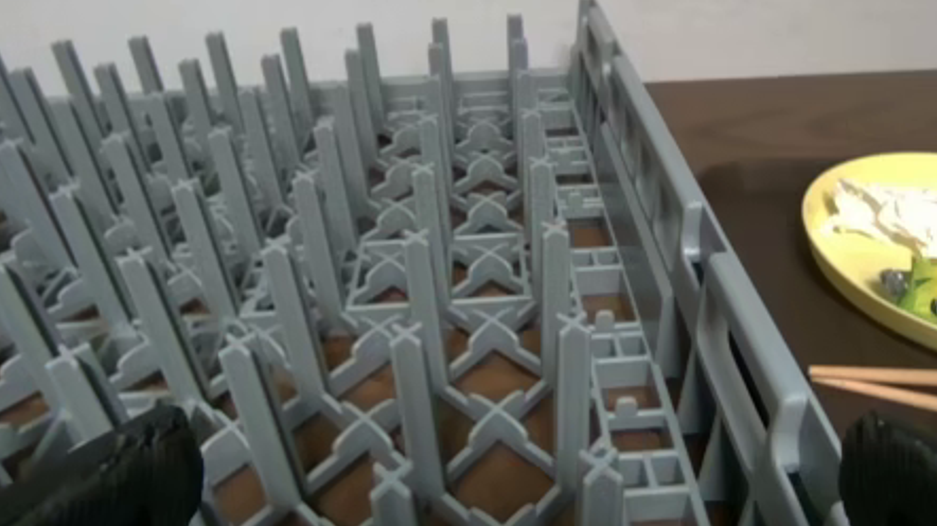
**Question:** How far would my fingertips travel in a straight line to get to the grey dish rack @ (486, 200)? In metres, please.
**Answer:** ~0.320m

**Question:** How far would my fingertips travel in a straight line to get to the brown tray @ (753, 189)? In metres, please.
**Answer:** ~0.386m

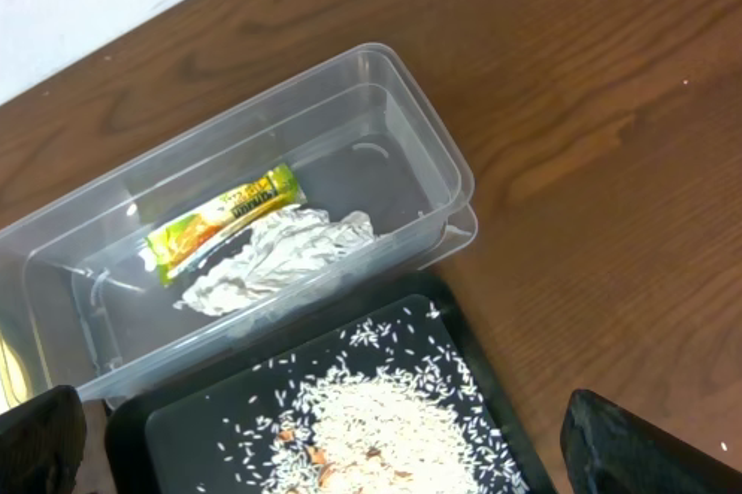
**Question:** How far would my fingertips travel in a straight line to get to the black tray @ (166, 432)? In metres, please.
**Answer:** ~0.322m

